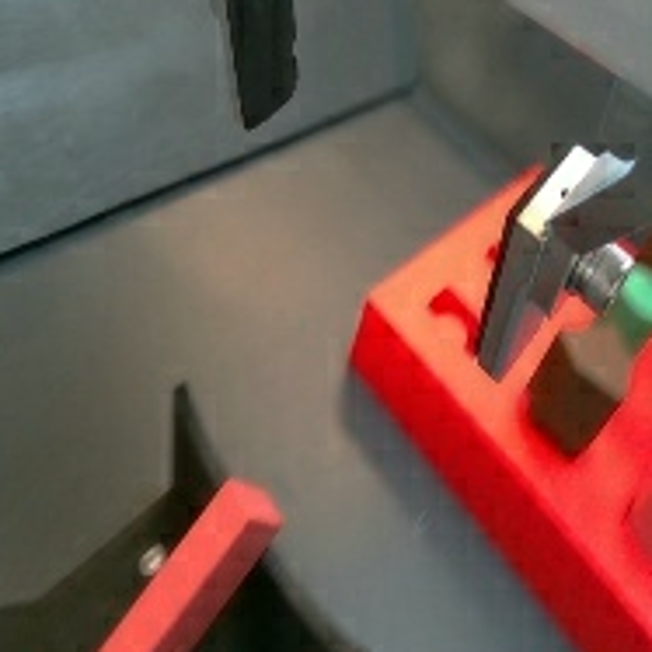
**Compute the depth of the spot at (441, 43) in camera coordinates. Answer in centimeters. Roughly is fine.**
57 centimeters

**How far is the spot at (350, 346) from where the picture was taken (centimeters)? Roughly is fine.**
39 centimeters

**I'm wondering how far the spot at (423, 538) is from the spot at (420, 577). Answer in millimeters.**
19 millimeters

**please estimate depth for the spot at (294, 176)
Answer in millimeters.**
470 millimeters

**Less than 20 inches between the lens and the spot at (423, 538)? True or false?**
true

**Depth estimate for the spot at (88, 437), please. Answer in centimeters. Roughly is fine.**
31 centimeters

